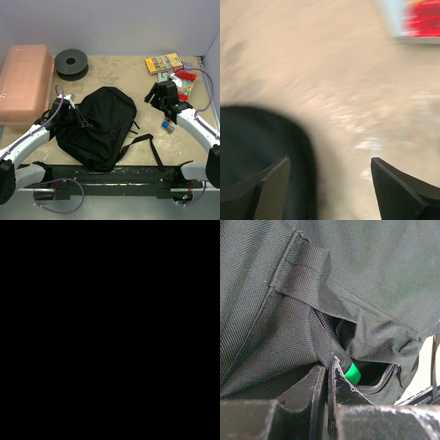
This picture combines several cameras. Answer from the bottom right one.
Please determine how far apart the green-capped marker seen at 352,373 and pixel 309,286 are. 11.7 cm
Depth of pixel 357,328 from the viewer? 21.8 cm
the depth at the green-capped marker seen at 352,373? 22.4 cm
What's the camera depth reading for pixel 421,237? 22.8 cm
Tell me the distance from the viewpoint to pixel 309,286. 15.4 cm
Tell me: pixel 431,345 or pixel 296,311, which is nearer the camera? pixel 296,311
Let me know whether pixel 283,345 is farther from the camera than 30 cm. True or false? false
